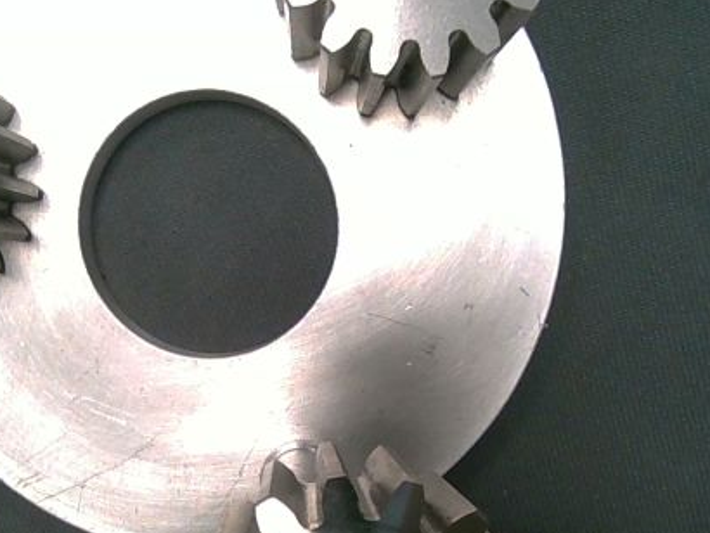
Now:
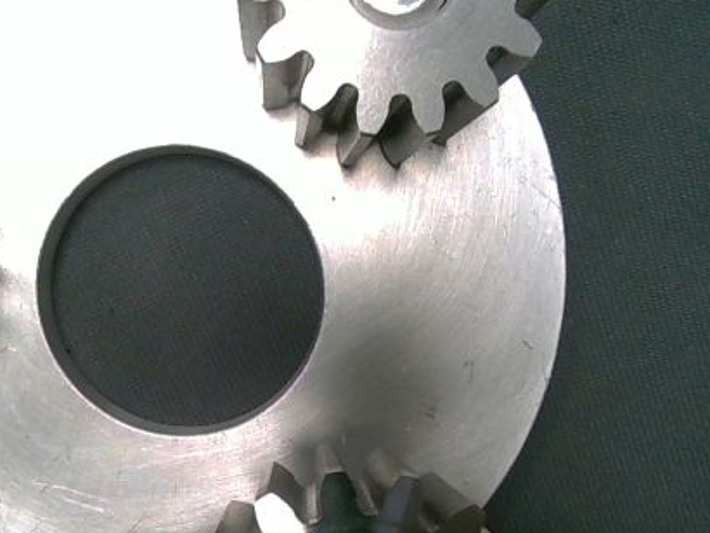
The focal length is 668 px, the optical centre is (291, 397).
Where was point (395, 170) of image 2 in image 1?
[409, 121]
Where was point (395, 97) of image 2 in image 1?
[406, 42]
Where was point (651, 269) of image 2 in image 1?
[648, 229]
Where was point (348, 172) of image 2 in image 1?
[367, 121]
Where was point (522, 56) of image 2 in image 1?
[522, 9]
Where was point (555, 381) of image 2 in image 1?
[550, 331]
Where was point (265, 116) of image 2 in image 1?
[294, 67]
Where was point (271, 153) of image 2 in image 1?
[297, 101]
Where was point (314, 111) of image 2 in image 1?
[332, 54]
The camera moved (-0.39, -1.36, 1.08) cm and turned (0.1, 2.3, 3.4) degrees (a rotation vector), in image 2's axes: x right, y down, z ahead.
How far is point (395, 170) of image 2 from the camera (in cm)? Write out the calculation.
Same point in image 1: (409, 121)
Lens distortion: small
With the camera's turn undone = (409, 121) rotated by (-0.1, -2.3, -3.4) degrees = (365, 118)
Disparity in y = 118 − 170 = -52 px
Pixels from centre = 118 − 397 = -279 px
Depth = (focal length × move down − pixels from centre × move ahead) ÷ disparity = (668 × (-1.36) − (-279) × 1.08) ÷ (-52) = (-908.48 − (-301.32)) ÷ (-52) = -607.16 ÷ (-52) = 11.7 cm
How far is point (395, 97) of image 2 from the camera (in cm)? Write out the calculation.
Same point in image 1: (406, 42)
Lens distortion: small
With the camera's turn undone = (406, 42) rotated by (-0.1, -2.3, -3.4) degrees = (357, 40)
Disparity in y = 40 − 97 = -57 px
Pixels from centre = 40 − 397 = -357 px
Depth = (focal length × move down − pixels from centre × move ahead) ÷ disparity = (668 × (-1.36) − (-357) × 1.08) ÷ (-57) = (-908.48 − (-385.56)) ÷ (-57) = -522.92 ÷ (-57) = 9.2 cm
